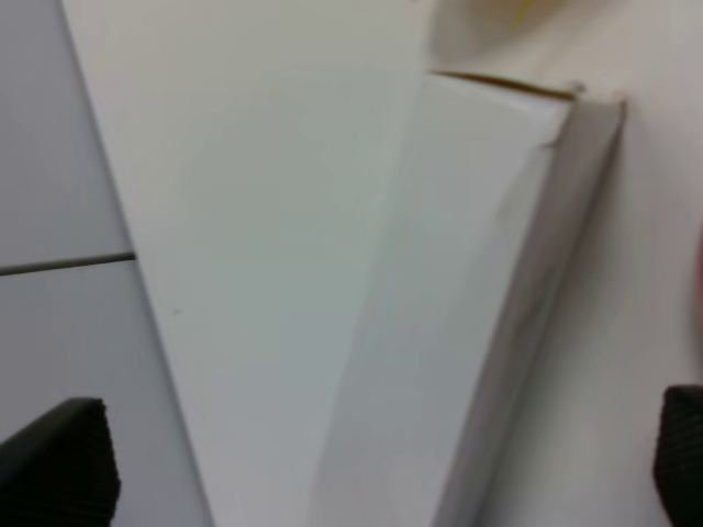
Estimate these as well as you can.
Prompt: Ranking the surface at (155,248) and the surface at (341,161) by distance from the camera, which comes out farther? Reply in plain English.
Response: I'd go with the surface at (155,248).

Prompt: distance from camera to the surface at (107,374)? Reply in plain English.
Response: It's 316mm away.

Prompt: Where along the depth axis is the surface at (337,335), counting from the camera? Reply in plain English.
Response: It's 268mm away.

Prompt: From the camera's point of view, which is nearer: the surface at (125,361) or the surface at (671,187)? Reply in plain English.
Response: I'd say the surface at (671,187).

